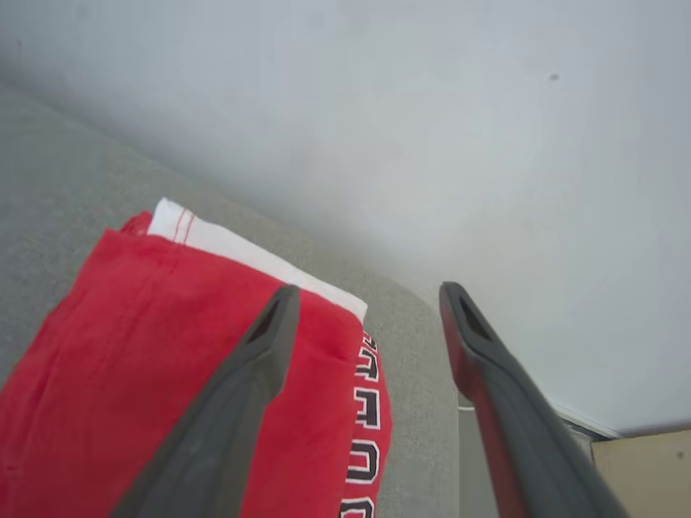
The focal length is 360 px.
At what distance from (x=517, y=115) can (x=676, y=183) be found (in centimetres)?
19.6

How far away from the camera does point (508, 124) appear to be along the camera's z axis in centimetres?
32.4

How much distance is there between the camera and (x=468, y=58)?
0.947 feet

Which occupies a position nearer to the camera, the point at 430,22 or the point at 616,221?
the point at 430,22

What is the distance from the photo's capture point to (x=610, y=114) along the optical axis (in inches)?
11.63

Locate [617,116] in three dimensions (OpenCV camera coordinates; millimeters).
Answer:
(250, -132, 295)

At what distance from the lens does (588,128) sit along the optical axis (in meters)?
0.309

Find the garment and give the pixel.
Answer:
(138, 373)

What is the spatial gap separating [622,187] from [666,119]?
79 mm

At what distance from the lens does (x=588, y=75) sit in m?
0.276

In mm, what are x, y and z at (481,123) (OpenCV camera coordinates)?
(132, -133, 331)

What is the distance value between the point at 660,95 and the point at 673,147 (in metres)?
0.064

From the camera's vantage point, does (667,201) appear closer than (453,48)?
No

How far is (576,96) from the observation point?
291mm

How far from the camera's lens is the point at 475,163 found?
0.368 meters

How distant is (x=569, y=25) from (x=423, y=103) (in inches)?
5.13

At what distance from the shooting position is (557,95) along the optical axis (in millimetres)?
294
